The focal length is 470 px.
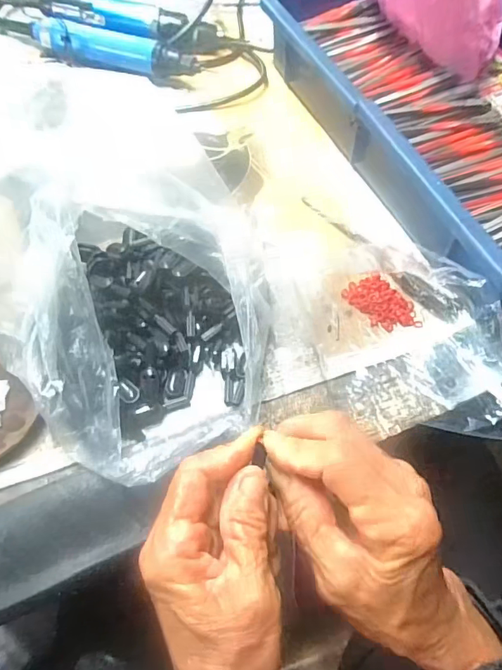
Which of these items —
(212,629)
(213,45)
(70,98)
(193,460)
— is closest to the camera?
(212,629)

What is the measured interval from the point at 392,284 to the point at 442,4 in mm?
257

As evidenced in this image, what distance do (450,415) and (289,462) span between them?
0.190 meters

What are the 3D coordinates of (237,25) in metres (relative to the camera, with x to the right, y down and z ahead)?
(-0.017, -0.392, 0.600)

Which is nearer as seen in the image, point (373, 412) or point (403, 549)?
point (403, 549)

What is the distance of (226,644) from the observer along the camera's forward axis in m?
0.183

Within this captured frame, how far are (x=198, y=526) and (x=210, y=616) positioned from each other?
0.033 meters

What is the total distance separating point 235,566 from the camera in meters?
0.197

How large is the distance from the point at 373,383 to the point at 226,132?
31.1cm

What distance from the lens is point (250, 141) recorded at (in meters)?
0.497

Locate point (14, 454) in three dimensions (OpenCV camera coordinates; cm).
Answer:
(-16.3, 8.2, 32.7)

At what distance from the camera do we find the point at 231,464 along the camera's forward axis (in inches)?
8.54

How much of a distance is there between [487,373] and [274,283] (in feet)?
0.592

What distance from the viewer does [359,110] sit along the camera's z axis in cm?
41.2

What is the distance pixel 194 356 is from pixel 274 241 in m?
0.143

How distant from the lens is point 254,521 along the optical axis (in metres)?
0.207

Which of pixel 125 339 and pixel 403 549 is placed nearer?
pixel 403 549

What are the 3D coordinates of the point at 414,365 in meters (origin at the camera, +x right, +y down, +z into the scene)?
(0.126, 0.024, 0.367)

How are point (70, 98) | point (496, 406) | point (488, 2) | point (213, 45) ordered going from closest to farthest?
point (496, 406) → point (70, 98) → point (488, 2) → point (213, 45)

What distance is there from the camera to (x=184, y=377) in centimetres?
35.3

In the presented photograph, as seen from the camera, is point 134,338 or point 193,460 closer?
point 193,460

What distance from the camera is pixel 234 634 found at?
183 millimetres

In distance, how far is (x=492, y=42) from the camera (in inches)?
19.82
